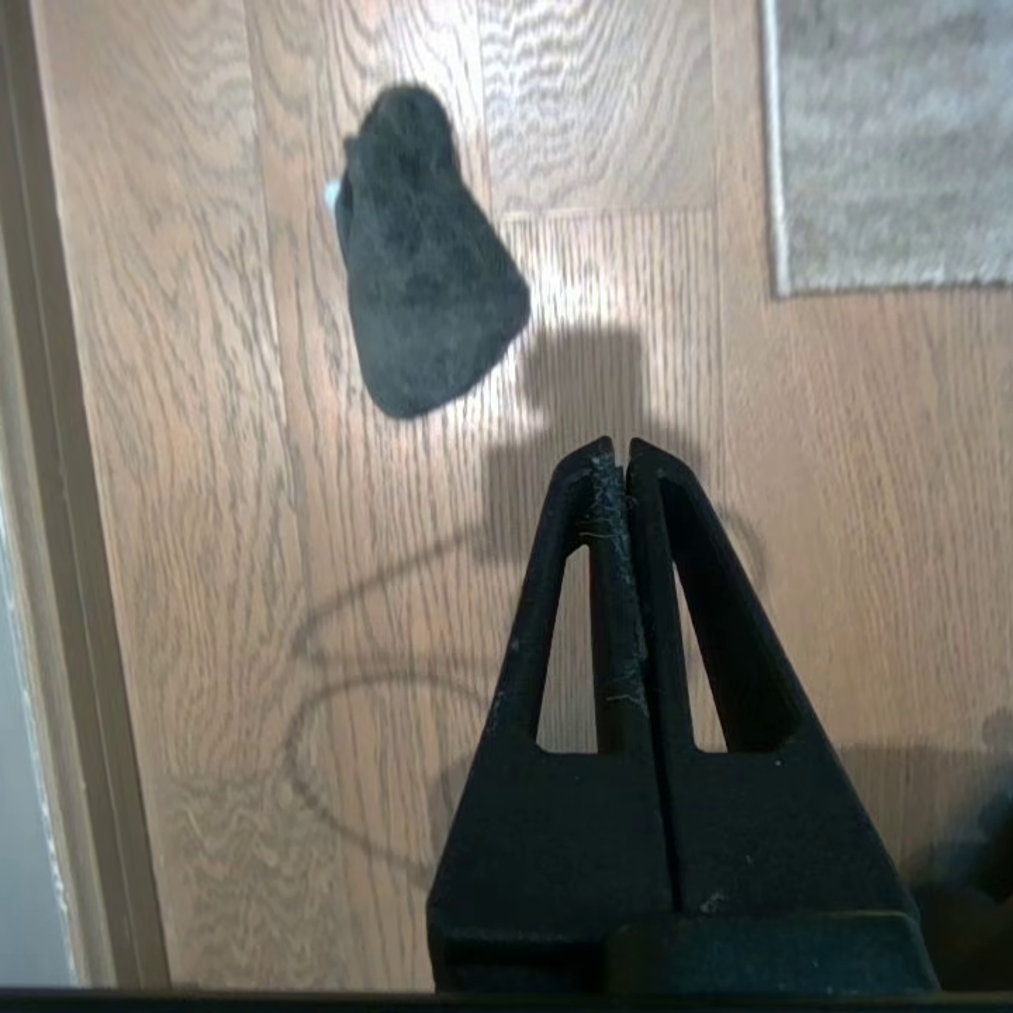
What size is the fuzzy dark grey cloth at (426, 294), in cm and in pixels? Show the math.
Actual span ≈ 14.4 cm
Opposite edges: (353, 138), (471, 388)
Span in the image = √((471 - 353)² + (388 - 138)²) = 276 px
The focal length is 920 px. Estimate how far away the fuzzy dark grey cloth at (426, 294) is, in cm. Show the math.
Depth = focal length · actual span / span in the image = 920 · 14.4 / 276 = 48.0 cm
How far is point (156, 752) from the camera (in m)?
0.567
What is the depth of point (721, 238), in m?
0.516
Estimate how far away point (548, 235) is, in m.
0.515
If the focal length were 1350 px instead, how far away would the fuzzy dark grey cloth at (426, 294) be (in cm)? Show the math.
Depth = focal length · actual span / span in the image = 1350 · 14.4 / 276 = 70.4 cm
